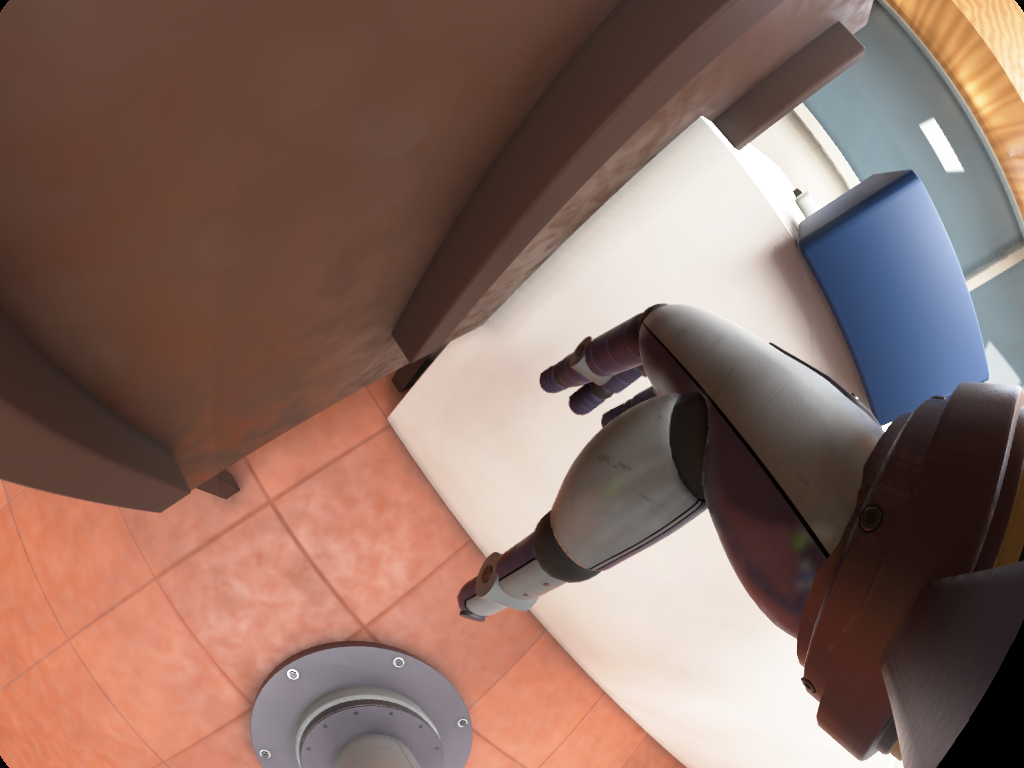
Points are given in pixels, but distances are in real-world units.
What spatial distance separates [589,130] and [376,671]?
0.962 m

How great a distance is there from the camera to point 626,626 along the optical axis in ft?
2.066

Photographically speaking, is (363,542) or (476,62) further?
(363,542)

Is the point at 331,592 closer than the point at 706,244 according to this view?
No

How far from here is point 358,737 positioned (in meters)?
0.486

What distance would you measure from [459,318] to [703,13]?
22.6 cm

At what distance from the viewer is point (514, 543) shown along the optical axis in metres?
0.766

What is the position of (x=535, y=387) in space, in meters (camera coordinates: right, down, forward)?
(0.030, 0.005, 0.492)

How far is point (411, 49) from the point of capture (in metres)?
0.071

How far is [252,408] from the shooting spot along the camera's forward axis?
0.224m

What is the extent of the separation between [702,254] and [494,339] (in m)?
0.295

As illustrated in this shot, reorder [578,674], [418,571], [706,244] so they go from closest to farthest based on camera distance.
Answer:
[706,244], [418,571], [578,674]

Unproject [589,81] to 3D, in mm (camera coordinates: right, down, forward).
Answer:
(28, -110, 106)

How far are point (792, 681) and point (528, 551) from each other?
2.315 ft

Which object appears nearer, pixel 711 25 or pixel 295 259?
pixel 711 25

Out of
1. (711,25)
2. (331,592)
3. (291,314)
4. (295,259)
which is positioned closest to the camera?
(711,25)

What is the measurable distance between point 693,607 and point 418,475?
692mm

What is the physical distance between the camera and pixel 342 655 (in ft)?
2.047

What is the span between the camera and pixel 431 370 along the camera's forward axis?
0.657m

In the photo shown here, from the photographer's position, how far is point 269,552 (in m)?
0.669

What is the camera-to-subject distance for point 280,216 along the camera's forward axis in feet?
0.330

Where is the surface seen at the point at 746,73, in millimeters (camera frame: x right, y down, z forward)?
(165, -219, 169)

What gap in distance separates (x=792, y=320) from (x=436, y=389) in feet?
1.852
